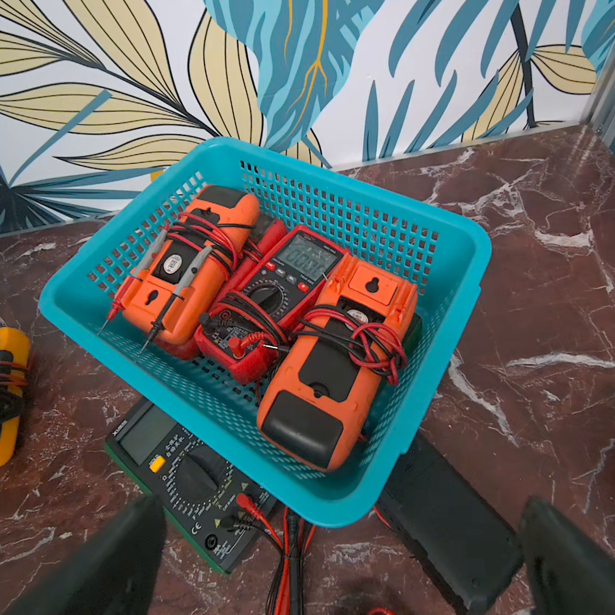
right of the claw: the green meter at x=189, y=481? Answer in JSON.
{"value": false}

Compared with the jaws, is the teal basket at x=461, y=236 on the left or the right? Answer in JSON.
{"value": "right"}

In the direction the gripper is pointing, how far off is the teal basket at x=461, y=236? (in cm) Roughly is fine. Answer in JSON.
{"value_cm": 27}

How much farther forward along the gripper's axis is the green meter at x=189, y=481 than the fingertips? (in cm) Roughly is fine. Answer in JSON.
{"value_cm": 16}

